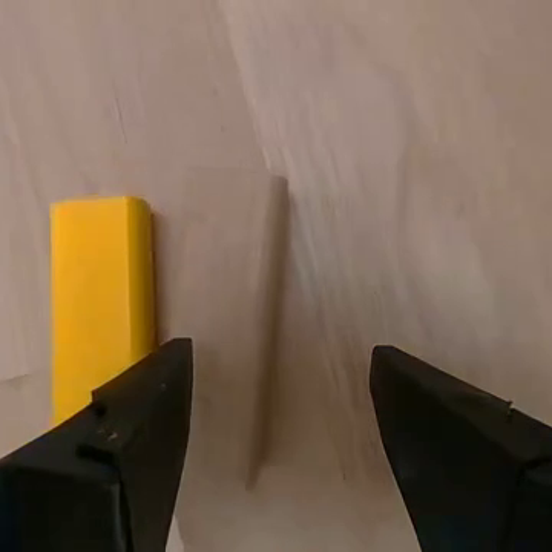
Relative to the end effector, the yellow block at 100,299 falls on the left.
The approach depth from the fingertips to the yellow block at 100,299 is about 15 millimeters.
